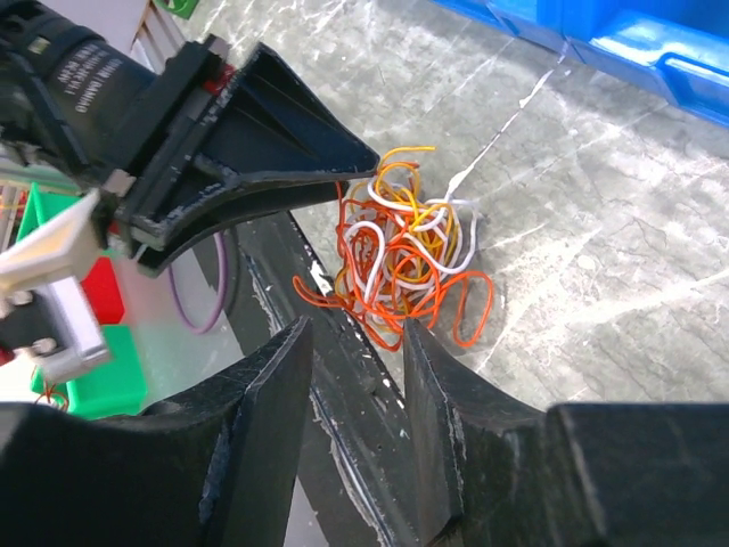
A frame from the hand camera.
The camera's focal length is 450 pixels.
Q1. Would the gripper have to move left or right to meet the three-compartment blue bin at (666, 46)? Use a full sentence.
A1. In the photo, the three-compartment blue bin at (666, 46) is found to the right of the gripper.

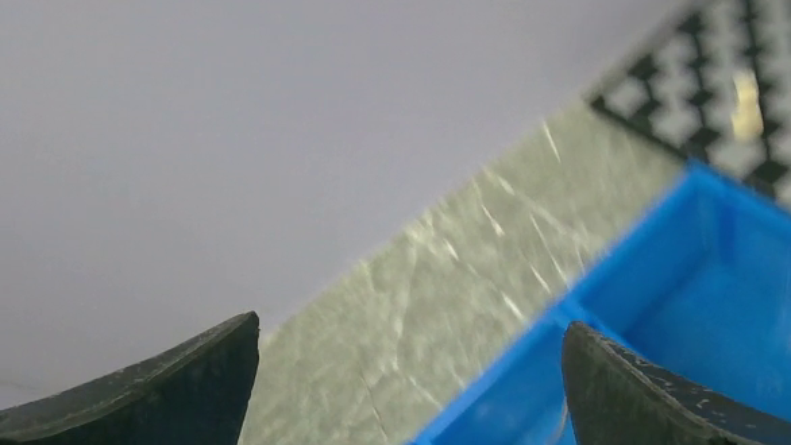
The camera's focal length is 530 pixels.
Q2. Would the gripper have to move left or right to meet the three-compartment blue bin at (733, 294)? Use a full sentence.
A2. In the photo, the three-compartment blue bin at (733, 294) is found to the right of the gripper.

